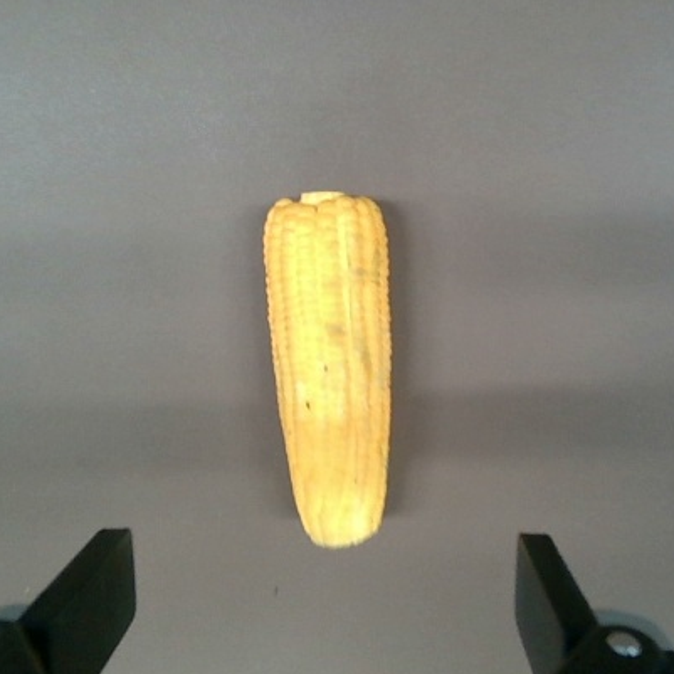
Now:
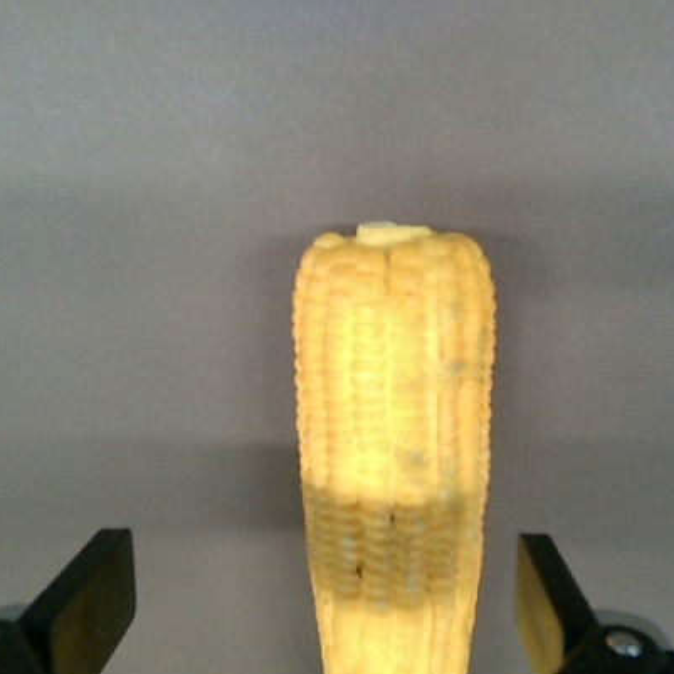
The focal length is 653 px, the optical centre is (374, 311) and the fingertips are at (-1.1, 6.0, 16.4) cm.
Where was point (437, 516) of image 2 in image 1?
[354, 367]
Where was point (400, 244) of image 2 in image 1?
[324, 201]
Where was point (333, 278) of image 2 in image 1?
[285, 222]
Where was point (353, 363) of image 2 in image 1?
[298, 271]
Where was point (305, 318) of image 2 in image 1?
[269, 248]
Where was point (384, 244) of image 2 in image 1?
[315, 202]
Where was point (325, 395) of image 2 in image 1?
[282, 294]
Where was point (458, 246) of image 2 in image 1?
[358, 201]
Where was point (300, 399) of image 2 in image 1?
[269, 301]
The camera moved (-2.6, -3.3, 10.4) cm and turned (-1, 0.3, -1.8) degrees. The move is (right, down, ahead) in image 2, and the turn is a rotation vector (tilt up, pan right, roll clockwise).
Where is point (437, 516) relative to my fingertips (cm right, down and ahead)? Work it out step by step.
In image 1: (354, 367)
Lens distortion: small
With the camera's turn undone = (354, 367) rotated by (1, -0.3, 1.8) degrees = (349, 355)
Shift in y = 355 - 516 = -161 px
Pixels from centre = 355 - 311 = 44 px
Depth = (focal length * move down - pixels from centre * move ahead) / shift = (653 * (-3.3) - 44 * 10.4) / (-161) = (-2154.9 - 457.6) / (-161) = -2612.5 / (-161) = 16.2 cm
Right of the camera = (x - centre x) * depth / focal length = (437 - 374) * 16.2 / 653 = 1.6 cm
Down from the camera = (y - centre y) * depth / focal length = (516 - 311) * 16.2 / 653 = 5.1 cm
Offset = (right, down, depth) - fingertips = (1.6, 5.1, 16.2) - (-1.1, 6.0, 16.4) = (2.7, -0.9, -0.2) cm
Would the fingertips close on that exact spot? maybe
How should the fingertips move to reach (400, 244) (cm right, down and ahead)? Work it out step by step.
In image 1: (324, 201)
Lens distortion: small
With the camera's turn undone = (324, 201) rotated by (1, -0.3, 1.8) degrees = (324, 188)
Shift in x = 324 - 400 = -76 px
Pixels from centre = 324 - 374 = -50 px
Depth = (focal length * move right - pixels from centre * move ahead) / shift = (653 * (-2.6) - (-50) * 10.4) / (-76) = (-1697.8 - (-520)) / (-76) = -1177.8 / (-76) = 15.5 cm
Right of the camera = (x - centre x) * depth / focal length = (400 - 374) * 15.5 / 653 = 0.6 cm
Down from the camera = (y - centre y) * depth / focal length = (244 - 311) * 15.5 / 653 = -1.6 cm
Offset = (right, down, depth) - fingertips = (0.6, -1.6, 15.5) - (-1.1, 6.0, 16.4) = (1.7, -7.6, -0.9) cm
Would the fingertips close on that exact spot? no
